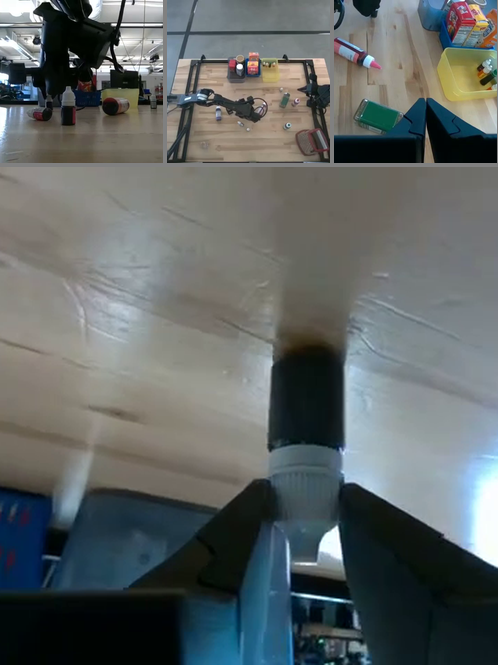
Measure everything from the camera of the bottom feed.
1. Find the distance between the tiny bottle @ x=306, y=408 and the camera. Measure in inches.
4.0 in or so.
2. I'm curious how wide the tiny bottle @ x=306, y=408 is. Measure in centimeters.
Somewhere near 1.6 cm.
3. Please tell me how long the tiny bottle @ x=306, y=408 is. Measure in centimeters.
I make the tiny bottle @ x=306, y=408 about 5.0 cm.
